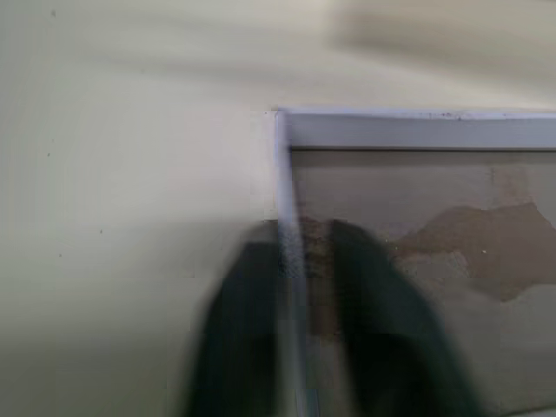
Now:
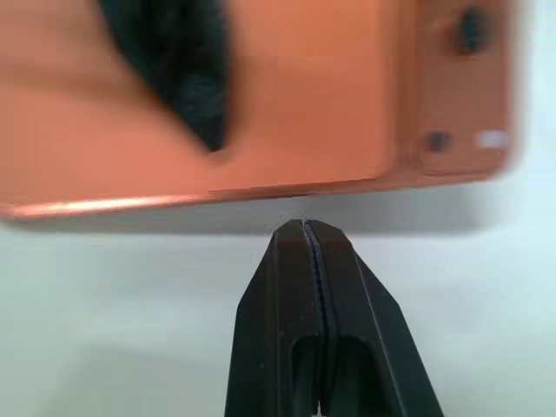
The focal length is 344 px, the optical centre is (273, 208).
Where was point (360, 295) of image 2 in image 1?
on the gripper
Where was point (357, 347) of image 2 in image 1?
on the gripper
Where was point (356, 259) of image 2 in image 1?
on the gripper
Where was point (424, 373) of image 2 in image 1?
on the gripper
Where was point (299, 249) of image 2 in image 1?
on the gripper
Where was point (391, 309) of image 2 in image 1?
on the gripper
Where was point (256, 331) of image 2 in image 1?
on the gripper
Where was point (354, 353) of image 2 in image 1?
on the gripper
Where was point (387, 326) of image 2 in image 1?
on the gripper
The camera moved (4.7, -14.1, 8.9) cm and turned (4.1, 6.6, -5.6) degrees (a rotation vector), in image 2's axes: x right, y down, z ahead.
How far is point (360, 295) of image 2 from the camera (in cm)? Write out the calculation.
Match in image 1: it moves with the camera, so can't triangulate
Depth: about 6.4 cm
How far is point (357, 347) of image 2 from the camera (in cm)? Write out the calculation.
Match in image 1: it moves with the camera, so can't triangulate
Depth: about 5.7 cm
